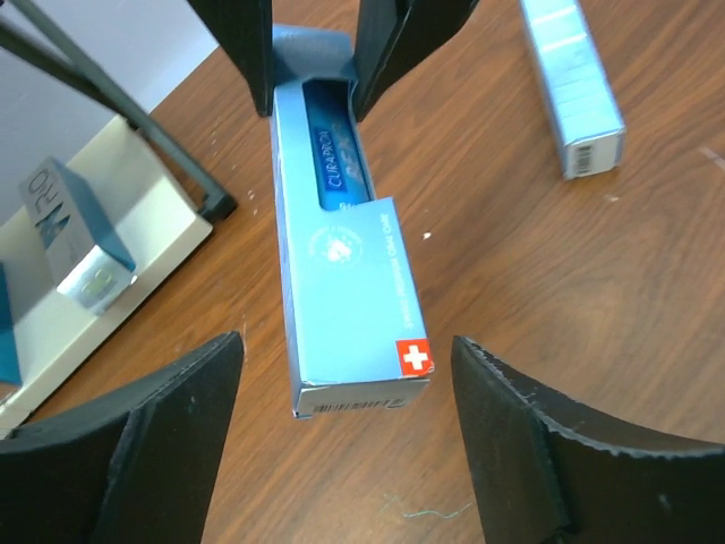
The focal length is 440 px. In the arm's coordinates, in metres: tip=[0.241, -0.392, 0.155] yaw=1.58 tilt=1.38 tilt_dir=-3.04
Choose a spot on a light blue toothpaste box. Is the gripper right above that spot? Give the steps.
Light blue toothpaste box: pixel (92, 265)
Where the gripper would land: (345, 348)
Offset right in the image ≈ -0.257 m
Offset up in the image ≈ 0.127 m
Image right, in the arm's axes = (cos(yaw), sin(yaw)) = (cos(1.58), sin(1.58)) = (-0.009, 1.000)
Image up, in the arm's axes = (-sin(yaw), cos(yaw)) = (-1.000, -0.009)
Move = offset right × image right + offset up × image up = -0.257 × (-0.009, 1.000) + 0.127 × (-1.000, -0.009) = (-0.125, -0.258) m
New position = tip + move = (0.241, -0.392) + (-0.125, -0.258) = (0.116, -0.650) m
Distance to move = √((-0.125)² + (-0.258)²) = 0.287 m
Lined up (within 0.02 m)? 0.287 ≥ 0.02, so no
